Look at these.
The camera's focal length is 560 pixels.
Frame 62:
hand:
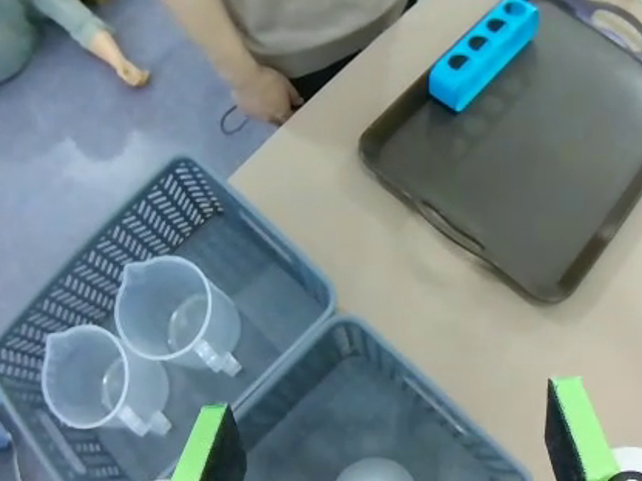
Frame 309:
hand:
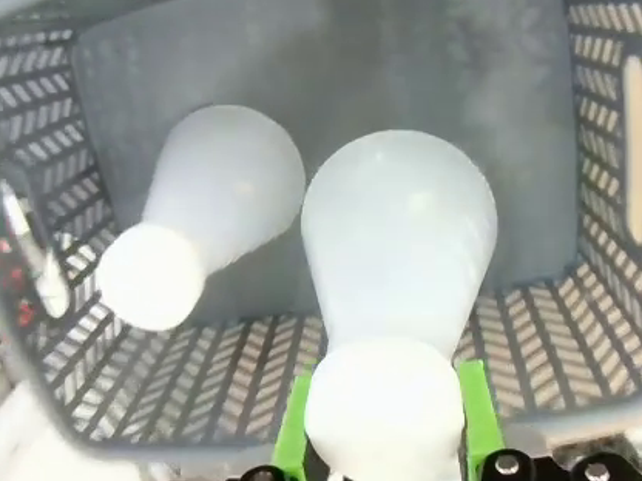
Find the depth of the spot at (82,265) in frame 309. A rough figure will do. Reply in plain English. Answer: About 30 cm from the camera.
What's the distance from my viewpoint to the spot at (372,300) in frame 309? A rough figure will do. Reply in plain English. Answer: About 16 cm from the camera.
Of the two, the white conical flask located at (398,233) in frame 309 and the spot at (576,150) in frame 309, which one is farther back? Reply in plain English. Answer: My answer is the spot at (576,150) in frame 309.
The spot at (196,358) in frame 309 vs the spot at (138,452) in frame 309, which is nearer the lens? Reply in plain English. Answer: Looks like the spot at (138,452) in frame 309.
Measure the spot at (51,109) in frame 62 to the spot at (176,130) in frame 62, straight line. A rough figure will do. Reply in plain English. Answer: Looks like 58 cm.
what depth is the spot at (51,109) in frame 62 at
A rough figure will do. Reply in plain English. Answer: About 194 cm.
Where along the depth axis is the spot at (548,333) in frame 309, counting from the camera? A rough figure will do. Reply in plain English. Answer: The camera is 28 cm from the spot at (548,333) in frame 309.
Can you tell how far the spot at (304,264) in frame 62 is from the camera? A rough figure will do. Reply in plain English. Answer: Depth: 48 cm.
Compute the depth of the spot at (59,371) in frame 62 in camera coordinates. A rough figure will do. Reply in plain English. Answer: I'd estimate 49 cm.
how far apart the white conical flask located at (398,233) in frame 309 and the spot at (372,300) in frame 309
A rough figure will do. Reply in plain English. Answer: Around 3 cm, point to point.
